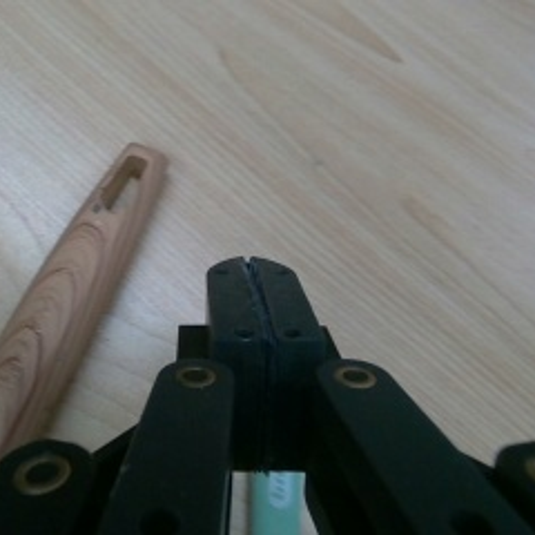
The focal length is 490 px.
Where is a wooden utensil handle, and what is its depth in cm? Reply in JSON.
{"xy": [14, 393], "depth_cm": 12.7}
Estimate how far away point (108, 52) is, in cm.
18.0
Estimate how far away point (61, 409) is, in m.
0.144
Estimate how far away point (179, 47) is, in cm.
18.5
